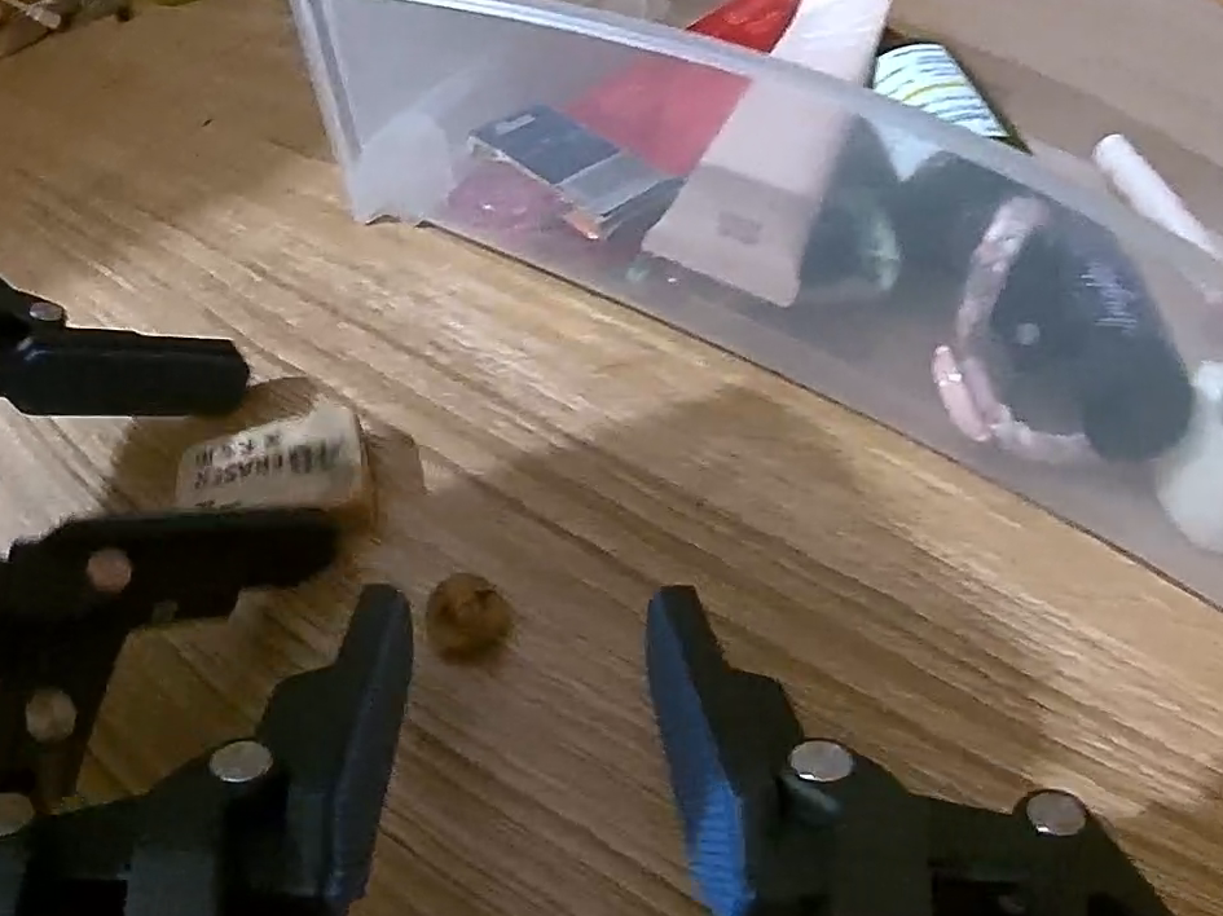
Operator: If this photo were flipped top to bottom, would the small brown bead at (467, 615) appear to the right or left of the red packet at (661, 113)?
Robot: left
Operator: Suppose the camera faces due south. Is the small brown bead at (467, 615) on the west or east side of the white squeeze bottle at (740, 218)?
Robot: east
